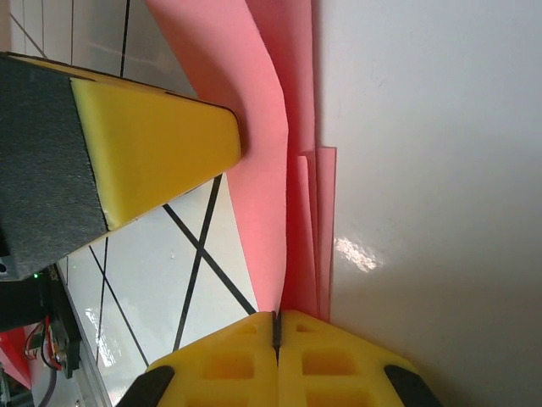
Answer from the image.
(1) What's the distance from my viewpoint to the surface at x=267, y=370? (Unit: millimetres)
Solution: 63 mm
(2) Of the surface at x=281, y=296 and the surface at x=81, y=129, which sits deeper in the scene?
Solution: the surface at x=281, y=296
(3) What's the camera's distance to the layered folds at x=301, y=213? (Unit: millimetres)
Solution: 87 mm
